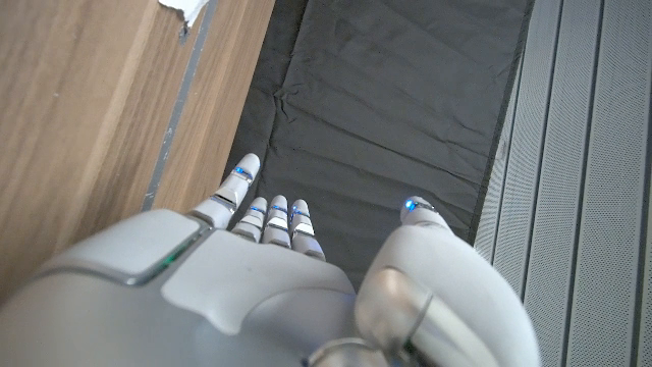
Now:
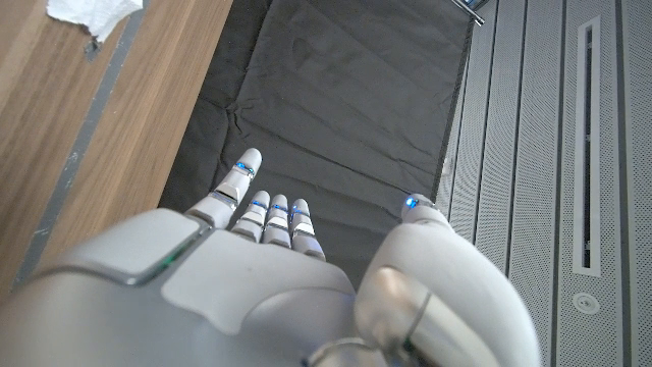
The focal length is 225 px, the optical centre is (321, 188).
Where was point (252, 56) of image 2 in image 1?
[296, 42]
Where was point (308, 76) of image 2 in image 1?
[350, 58]
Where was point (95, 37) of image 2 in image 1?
[186, 22]
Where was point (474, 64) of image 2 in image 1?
[535, 31]
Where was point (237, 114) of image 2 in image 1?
[284, 100]
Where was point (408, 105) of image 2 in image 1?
[457, 81]
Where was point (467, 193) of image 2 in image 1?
[524, 175]
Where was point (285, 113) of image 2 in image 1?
[328, 97]
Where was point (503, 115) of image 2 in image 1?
[573, 87]
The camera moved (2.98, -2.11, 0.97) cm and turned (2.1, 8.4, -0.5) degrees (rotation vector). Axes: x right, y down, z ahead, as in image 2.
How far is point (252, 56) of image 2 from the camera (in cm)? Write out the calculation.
In image 1: (296, 42)
Lens distortion: small, but non-square pixels can throw off triangulation
Depth ~ 61.1 cm
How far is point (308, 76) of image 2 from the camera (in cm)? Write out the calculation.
In image 1: (350, 58)
Lens distortion: small, but non-square pixels can throw off triangulation
Depth ~ 69.0 cm
